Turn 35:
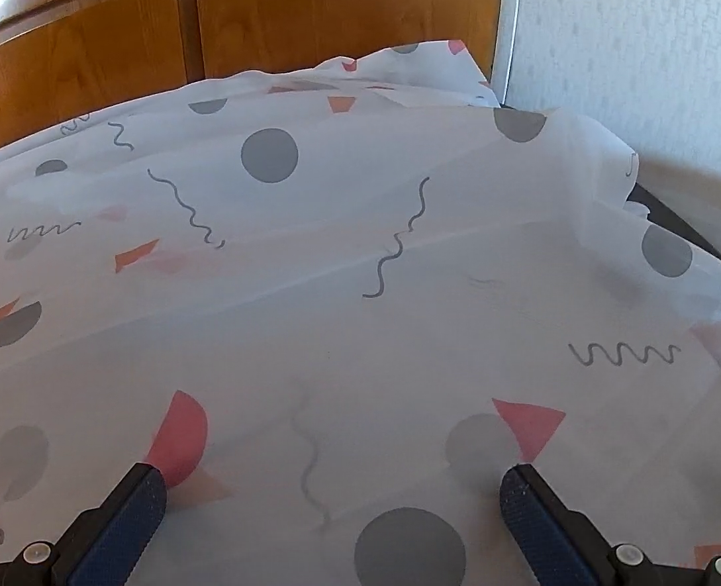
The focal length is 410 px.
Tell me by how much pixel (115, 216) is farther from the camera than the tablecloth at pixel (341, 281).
~44 mm

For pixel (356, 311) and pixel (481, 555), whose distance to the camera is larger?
Pixel (356, 311)

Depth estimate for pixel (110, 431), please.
~112 mm

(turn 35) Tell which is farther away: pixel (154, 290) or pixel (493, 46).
Pixel (493, 46)

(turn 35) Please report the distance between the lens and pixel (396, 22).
~408 mm

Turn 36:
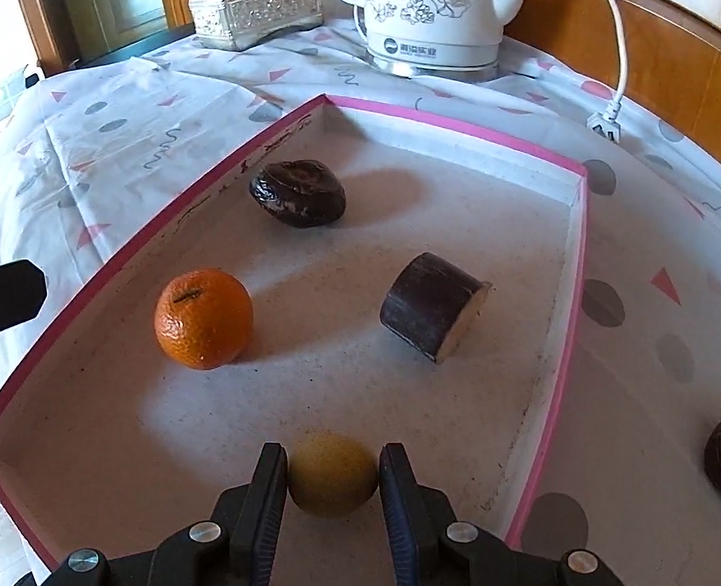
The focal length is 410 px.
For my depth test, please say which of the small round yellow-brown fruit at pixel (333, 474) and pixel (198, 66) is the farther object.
Pixel (198, 66)

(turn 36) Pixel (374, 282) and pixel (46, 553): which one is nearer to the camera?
Pixel (46, 553)

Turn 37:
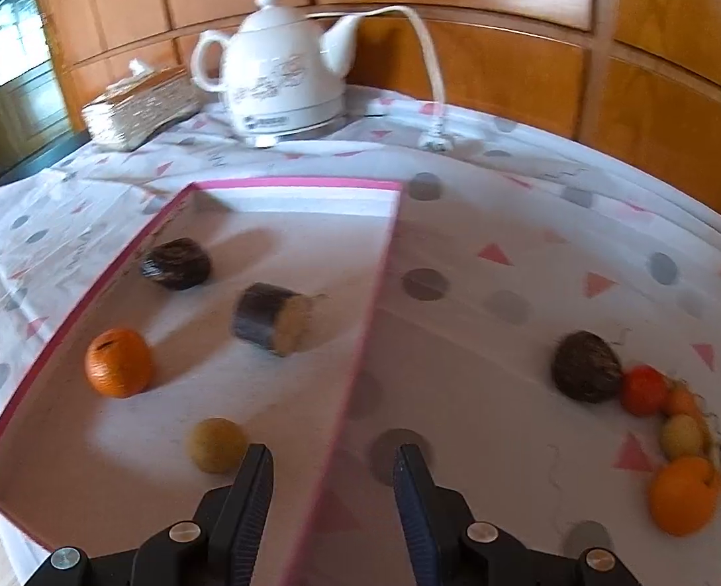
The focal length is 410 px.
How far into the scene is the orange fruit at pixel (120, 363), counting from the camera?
~181 mm

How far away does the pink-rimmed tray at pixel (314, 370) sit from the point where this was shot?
~210 mm

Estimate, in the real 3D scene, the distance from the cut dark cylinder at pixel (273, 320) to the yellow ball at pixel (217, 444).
~66 mm

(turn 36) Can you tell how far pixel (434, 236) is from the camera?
~208 mm

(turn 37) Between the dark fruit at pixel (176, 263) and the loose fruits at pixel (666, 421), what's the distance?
~318 mm

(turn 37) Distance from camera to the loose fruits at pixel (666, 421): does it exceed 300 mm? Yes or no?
No

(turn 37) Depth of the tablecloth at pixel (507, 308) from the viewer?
~247 mm

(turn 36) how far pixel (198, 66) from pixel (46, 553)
~536 mm

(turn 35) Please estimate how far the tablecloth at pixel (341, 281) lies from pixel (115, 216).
~154 mm

